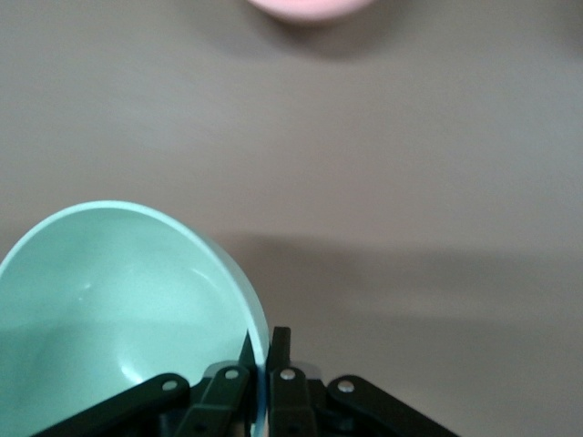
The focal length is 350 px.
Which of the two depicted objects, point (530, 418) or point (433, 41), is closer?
point (433, 41)

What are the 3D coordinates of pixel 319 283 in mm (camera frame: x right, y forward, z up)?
(20, 274, -49)

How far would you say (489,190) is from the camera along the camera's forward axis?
0.259 meters

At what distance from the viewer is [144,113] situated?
0.266 metres

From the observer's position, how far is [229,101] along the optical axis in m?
0.262

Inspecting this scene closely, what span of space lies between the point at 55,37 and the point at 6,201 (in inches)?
5.27

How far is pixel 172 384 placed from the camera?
110mm

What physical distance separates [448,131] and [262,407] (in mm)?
223

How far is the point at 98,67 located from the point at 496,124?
0.298 meters

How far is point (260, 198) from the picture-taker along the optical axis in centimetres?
26.9

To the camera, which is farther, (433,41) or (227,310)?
(433,41)

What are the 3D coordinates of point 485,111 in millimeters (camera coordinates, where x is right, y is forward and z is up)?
(139, 252, 78)

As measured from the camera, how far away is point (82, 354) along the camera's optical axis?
0.179m

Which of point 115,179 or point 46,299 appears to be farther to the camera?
point 115,179

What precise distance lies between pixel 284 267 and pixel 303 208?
0.156 feet

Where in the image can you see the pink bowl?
(309,6)

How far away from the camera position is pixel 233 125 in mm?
264

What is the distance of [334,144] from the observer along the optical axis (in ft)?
0.857
